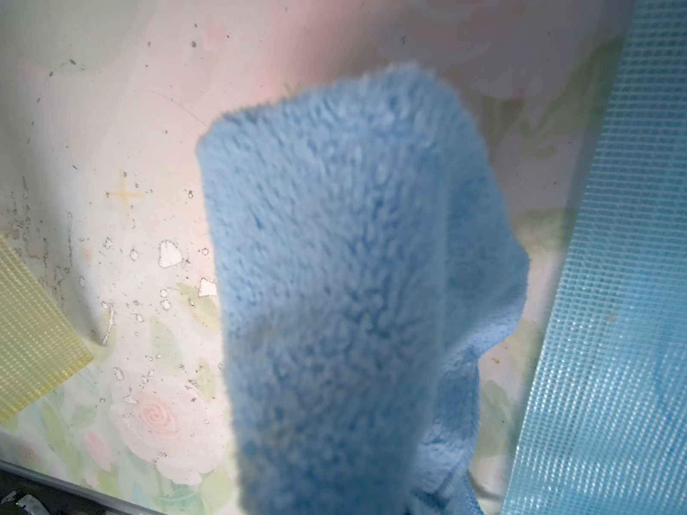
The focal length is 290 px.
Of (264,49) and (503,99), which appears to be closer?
(503,99)

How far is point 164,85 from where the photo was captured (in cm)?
18.2

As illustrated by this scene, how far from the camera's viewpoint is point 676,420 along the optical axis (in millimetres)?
147

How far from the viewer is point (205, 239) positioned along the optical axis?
0.654ft

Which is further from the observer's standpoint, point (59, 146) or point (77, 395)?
point (77, 395)

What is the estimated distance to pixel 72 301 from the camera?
24.8cm

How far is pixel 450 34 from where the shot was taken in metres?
0.138

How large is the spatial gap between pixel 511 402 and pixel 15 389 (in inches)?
13.63

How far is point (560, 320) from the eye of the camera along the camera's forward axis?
15.2 cm

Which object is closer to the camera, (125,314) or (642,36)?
(642,36)

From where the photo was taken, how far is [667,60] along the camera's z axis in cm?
12.0

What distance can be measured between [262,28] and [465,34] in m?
0.106

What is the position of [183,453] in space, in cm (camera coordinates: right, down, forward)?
(-14.3, 16.4, 25.7)

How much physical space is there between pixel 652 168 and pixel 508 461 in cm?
16.8

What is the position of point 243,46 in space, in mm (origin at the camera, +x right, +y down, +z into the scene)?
(-56, -110, 165)

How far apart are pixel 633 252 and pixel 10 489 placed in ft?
1.953

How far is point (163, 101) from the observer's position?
0.607 feet
